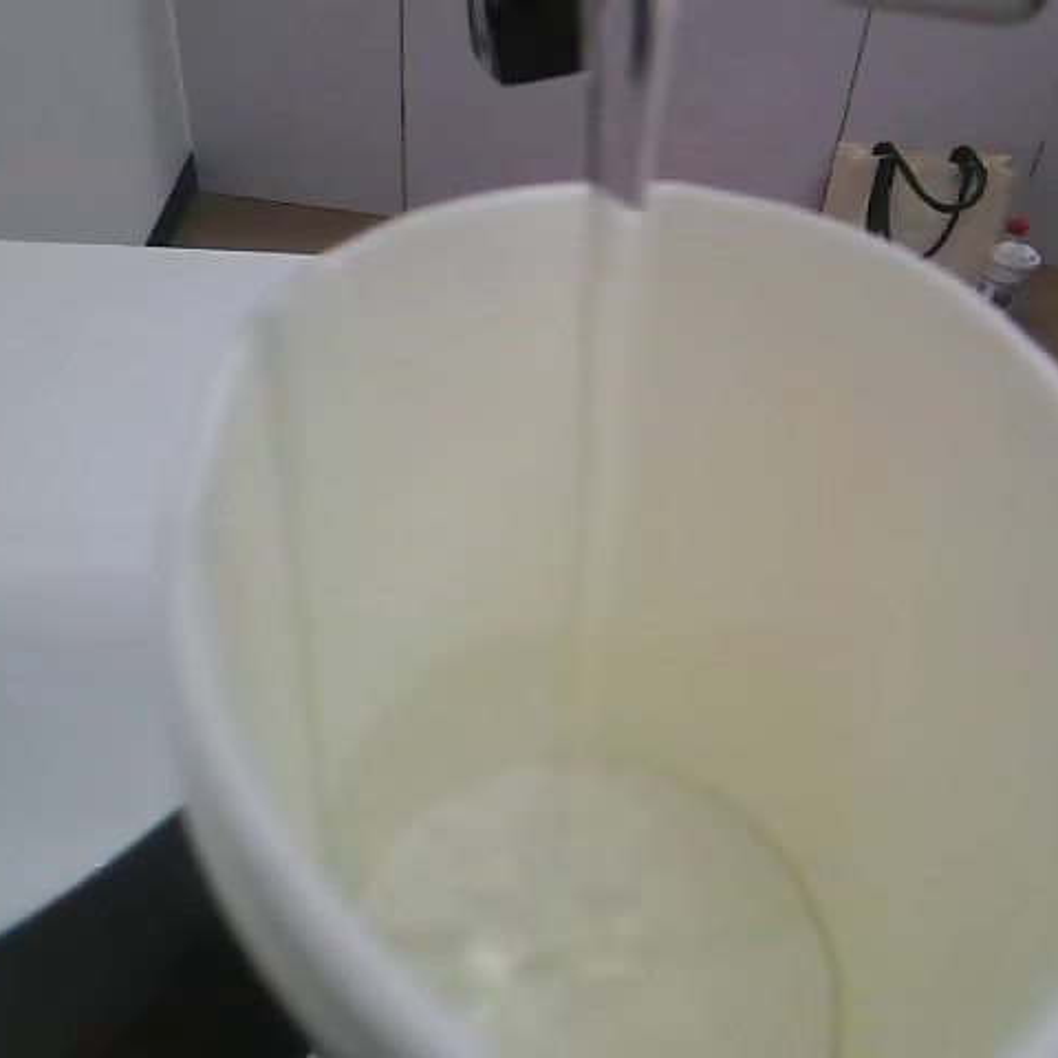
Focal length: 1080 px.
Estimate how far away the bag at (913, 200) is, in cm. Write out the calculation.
True span ≈ 32.3 cm
Endpoints: (831, 181), (1001, 222)
Span in the image = √((1001 - 831)² + (222 - 181)²) = 175 px
Distance from the camera = focal length × true span / span in the image = 1080 × 32.3 / 175 = 199.3 cm
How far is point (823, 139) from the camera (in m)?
1.936
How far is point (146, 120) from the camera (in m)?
1.577
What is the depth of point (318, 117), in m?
1.782
